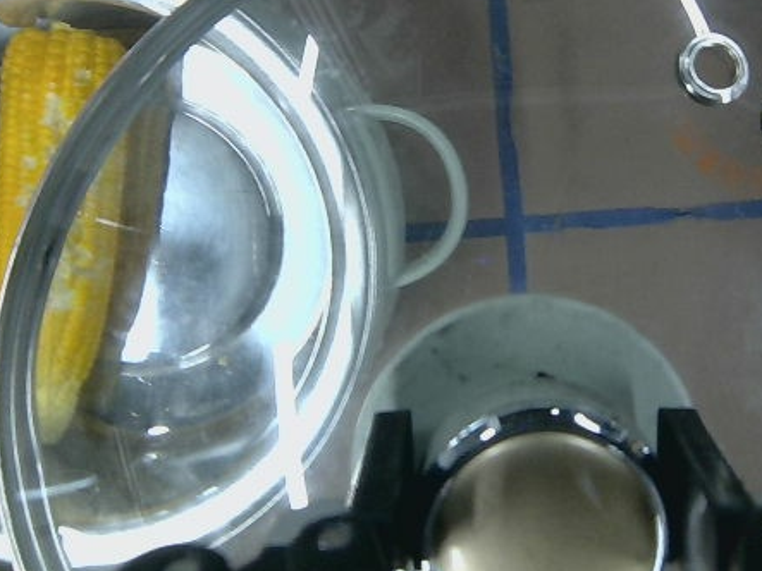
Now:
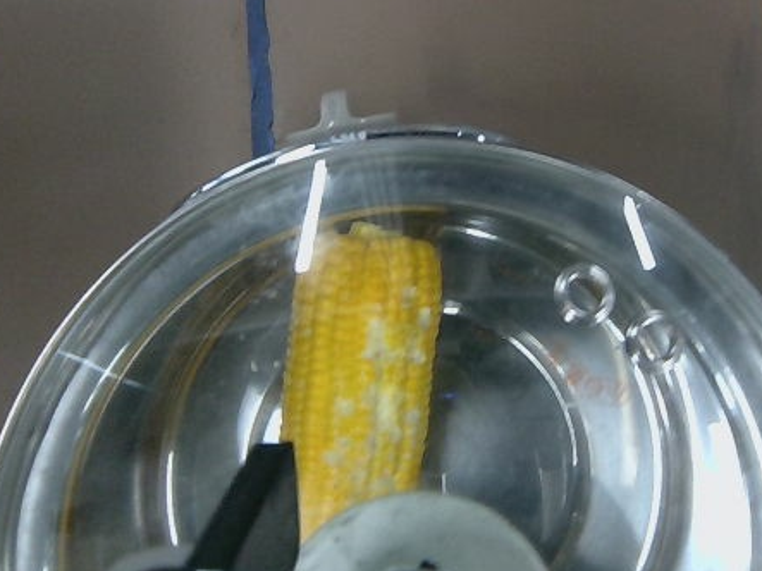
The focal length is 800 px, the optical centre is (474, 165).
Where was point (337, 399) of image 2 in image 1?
[25, 156]
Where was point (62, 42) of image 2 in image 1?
out of view
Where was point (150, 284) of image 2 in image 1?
out of view
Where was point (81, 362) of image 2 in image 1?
out of view
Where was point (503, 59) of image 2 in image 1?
out of view
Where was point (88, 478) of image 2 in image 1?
out of view
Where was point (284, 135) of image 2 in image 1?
out of view
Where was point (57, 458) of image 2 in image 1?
out of view
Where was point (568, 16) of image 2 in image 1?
out of view
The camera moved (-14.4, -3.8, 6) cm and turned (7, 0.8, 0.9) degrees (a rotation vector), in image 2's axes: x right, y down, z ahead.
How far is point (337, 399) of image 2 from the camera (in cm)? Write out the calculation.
Match in image 1: (25, 156)
Lens distortion: small
With the camera's turn undone = (25, 156) rotated by (-7, -0.8, -0.9) degrees = (8, 262)
Disparity in x = 8 - 337 = -329 px
Pixels from centre = 8 - 474 = -466 px
Depth = (focal length * move right - pixels from centre * move ahead) / disparity = (800 * (-14.4) - (-466) * 6) / (-329) = (-11520 - (-2796)) / (-329) = -8724 / (-329) = 26.5 cm
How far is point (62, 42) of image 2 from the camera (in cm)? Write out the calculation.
Match in image 1: out of view, so can't triangulate
Depth: about 35.8 cm
